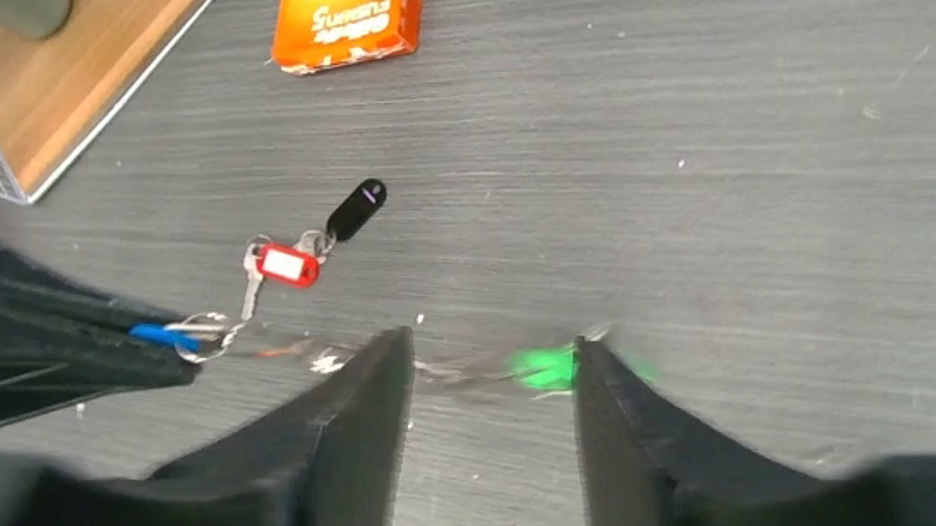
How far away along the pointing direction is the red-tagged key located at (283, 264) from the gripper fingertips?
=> 20.2 cm.
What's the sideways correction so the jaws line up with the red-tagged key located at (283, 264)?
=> Left: 14.0 cm.
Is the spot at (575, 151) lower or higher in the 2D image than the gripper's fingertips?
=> Higher.
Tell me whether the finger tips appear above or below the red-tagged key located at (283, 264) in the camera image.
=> Below.
